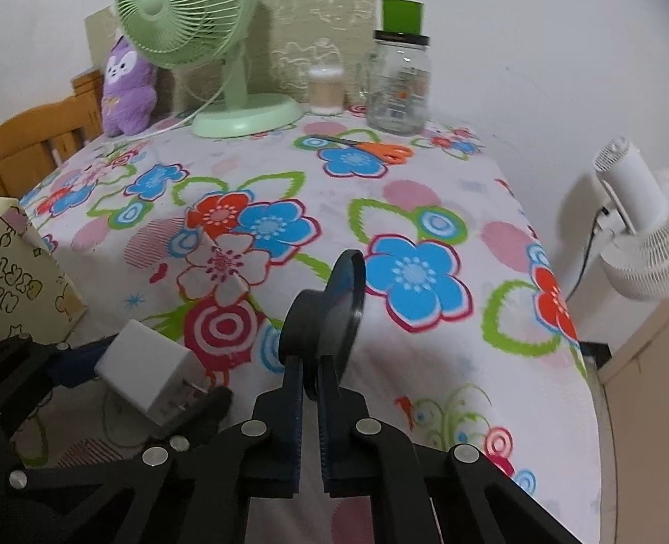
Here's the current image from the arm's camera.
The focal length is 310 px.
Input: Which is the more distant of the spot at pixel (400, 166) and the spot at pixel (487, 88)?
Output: spot at pixel (487, 88)
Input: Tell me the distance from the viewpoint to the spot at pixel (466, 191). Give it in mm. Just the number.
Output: 292
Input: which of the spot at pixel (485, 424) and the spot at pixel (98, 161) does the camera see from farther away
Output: spot at pixel (98, 161)
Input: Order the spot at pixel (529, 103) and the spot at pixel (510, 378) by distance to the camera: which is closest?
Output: spot at pixel (510, 378)
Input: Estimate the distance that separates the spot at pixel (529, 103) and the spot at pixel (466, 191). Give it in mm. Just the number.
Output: 351
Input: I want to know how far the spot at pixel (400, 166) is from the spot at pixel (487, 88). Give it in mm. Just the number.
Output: 314
